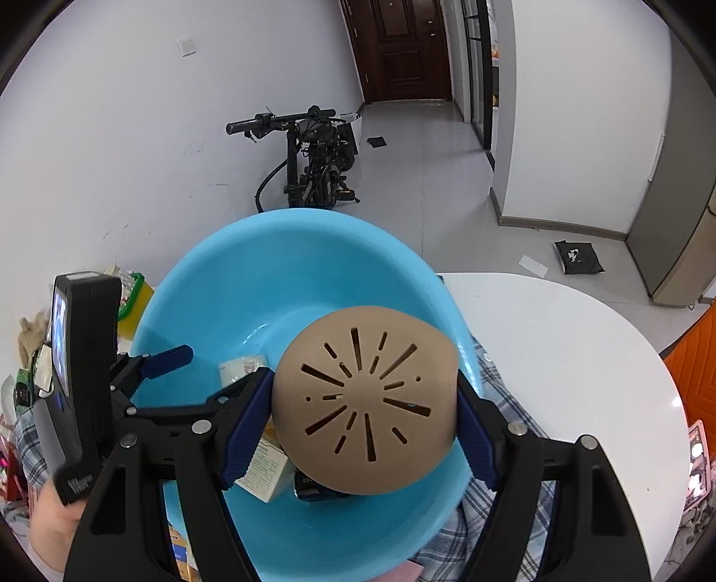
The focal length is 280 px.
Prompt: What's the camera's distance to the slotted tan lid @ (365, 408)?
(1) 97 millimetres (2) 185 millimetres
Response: 1

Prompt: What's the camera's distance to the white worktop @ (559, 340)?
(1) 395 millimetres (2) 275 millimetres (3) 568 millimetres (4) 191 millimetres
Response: 2

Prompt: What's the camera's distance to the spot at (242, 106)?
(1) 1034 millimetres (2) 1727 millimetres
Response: 1

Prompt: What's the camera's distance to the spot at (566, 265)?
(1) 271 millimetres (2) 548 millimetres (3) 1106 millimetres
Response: 3

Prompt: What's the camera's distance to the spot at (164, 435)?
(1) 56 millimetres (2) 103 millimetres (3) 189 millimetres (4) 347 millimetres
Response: 2

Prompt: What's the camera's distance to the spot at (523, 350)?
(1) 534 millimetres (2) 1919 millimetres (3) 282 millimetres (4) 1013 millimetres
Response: 3

